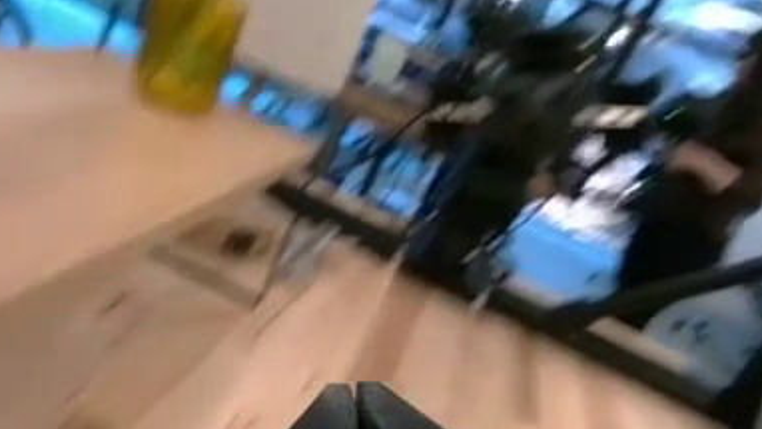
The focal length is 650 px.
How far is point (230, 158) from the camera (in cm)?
38.3
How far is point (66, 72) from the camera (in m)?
0.407
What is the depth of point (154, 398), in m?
0.403
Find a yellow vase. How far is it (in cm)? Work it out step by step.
Location: (198, 10)
Opposite edges: (146, 22), (235, 48)
Size in the image = sqrt((235 - 146)**2 + (48 - 22)**2) = 93 px
Real size ~ 5.8 cm
Depth = focal length * real size / size in the image = 650 * 5.8 / 93 = 40.5 cm
